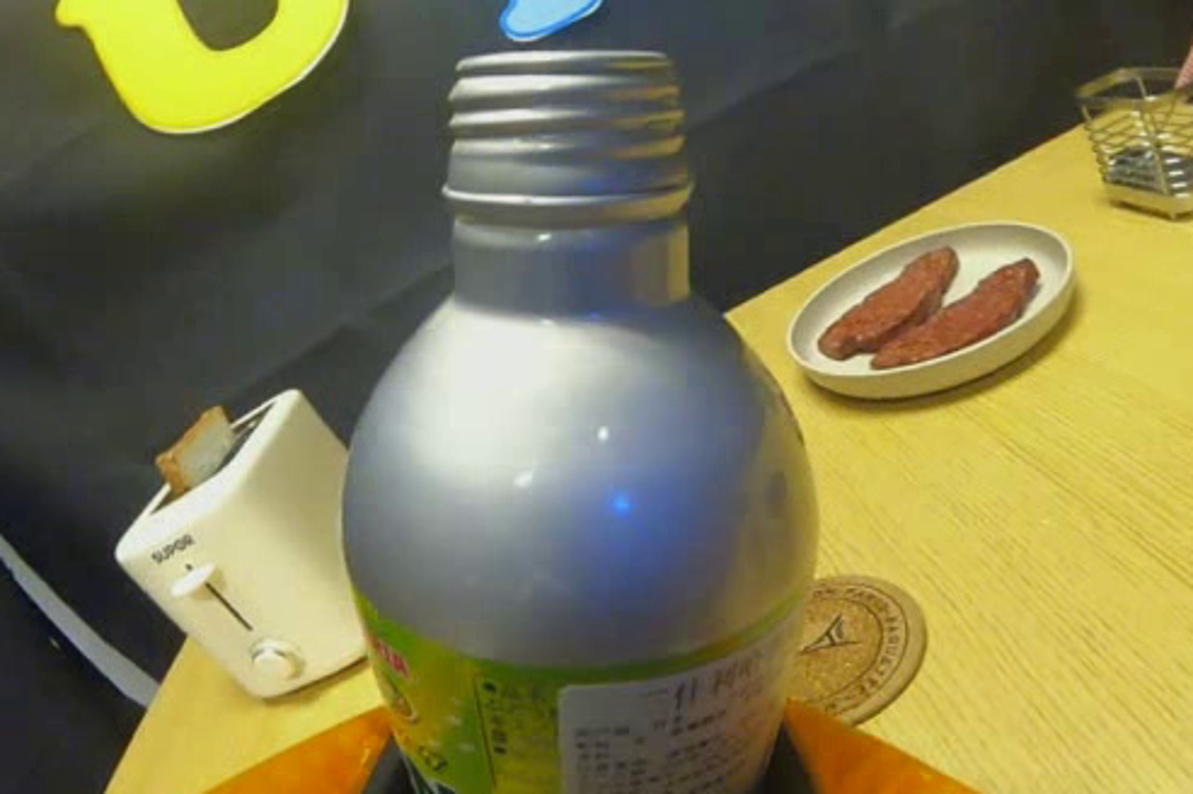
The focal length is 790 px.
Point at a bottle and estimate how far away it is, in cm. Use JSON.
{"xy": [577, 511], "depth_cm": 7.9}
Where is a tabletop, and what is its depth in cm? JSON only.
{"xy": [1128, 562], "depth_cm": 25.2}
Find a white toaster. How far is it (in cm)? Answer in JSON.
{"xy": [245, 543], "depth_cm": 40.6}
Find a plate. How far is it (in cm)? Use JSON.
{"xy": [1015, 340], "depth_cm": 40.0}
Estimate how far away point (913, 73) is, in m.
0.751
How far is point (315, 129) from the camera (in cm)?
68.9
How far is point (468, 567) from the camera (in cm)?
8.1
